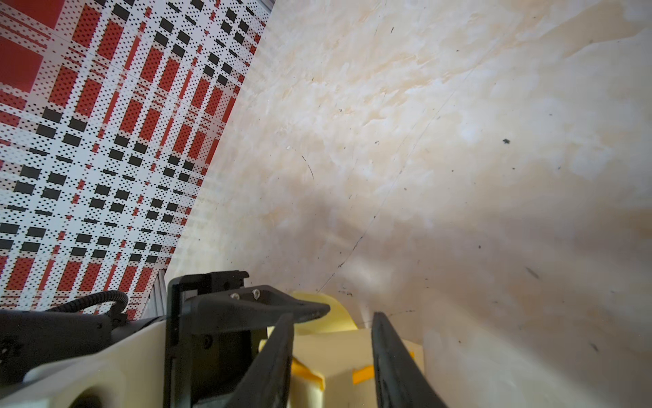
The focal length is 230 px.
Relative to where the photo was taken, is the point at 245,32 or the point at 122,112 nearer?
the point at 122,112

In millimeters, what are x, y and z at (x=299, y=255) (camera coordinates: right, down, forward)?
(-35, 60, 257)

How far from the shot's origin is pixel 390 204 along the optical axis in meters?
0.196

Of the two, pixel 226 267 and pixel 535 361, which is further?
pixel 226 267

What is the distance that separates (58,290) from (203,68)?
57.3cm

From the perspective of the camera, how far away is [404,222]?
0.599ft

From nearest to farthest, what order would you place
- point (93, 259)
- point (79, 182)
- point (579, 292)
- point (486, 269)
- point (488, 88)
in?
point (579, 292) → point (486, 269) → point (488, 88) → point (79, 182) → point (93, 259)

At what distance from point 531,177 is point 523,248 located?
0.040 m

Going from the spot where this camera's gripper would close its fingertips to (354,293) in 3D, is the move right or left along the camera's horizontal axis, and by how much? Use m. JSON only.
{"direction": "right", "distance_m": 0.022}

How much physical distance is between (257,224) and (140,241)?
44.9 centimetres

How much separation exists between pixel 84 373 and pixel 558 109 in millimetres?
262

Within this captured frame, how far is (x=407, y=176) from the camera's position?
0.192 m

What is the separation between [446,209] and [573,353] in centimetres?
8.9

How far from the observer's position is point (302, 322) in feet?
0.445

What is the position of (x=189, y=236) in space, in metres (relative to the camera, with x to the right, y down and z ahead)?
(-0.324, 0.082, 0.527)

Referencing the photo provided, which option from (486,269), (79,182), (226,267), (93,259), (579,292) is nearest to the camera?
(579,292)

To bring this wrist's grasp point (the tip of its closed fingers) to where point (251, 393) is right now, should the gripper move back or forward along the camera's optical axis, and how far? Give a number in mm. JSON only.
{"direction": "back", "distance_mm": 36}

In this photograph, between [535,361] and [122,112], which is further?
[122,112]

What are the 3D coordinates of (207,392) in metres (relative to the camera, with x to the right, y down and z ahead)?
(-0.073, 0.108, 0.136)

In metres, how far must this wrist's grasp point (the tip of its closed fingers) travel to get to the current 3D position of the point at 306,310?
0.047

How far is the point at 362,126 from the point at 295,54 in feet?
0.816

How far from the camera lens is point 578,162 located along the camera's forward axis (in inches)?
4.88

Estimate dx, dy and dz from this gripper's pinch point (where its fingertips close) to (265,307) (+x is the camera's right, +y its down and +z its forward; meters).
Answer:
(-0.039, 0.012, 0.046)

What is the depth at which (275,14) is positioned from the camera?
1.763 feet

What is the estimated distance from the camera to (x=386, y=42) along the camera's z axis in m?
0.253

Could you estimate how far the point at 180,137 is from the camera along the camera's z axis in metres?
0.572

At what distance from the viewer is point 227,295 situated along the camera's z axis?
14.9 centimetres
